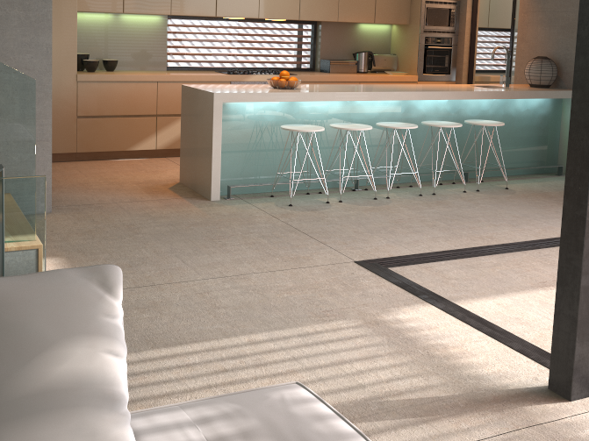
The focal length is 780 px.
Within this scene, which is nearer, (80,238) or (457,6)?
(80,238)

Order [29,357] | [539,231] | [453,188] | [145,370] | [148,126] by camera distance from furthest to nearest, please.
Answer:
[148,126] > [453,188] > [539,231] > [145,370] > [29,357]

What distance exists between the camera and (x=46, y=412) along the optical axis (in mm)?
1775

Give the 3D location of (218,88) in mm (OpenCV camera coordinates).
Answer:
(-659, -1131, 6594)

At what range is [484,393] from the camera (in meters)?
3.32

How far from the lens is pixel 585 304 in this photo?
3.20 m

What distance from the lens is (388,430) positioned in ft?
9.82

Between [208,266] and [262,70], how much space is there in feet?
14.9

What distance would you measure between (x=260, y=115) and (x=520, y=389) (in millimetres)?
3848

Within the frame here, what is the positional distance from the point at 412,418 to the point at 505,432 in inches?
13.4

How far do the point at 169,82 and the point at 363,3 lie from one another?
2.71m

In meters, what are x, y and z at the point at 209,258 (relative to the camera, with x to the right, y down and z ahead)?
(-0.53, 0.23, 4.93)

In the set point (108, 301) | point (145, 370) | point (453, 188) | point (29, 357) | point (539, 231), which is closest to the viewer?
point (29, 357)

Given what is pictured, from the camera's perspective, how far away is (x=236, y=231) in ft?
18.3

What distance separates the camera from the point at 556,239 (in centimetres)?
570

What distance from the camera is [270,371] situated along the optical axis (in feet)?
11.2

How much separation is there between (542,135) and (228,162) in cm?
357

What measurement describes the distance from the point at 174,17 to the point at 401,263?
4982 millimetres

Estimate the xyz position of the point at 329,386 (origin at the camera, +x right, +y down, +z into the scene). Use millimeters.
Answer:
(143, 674, 3312)

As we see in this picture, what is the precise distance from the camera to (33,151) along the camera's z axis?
4.40m

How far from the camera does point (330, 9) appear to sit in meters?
9.04

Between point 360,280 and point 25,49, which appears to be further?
point 25,49

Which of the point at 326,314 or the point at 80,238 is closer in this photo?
the point at 326,314
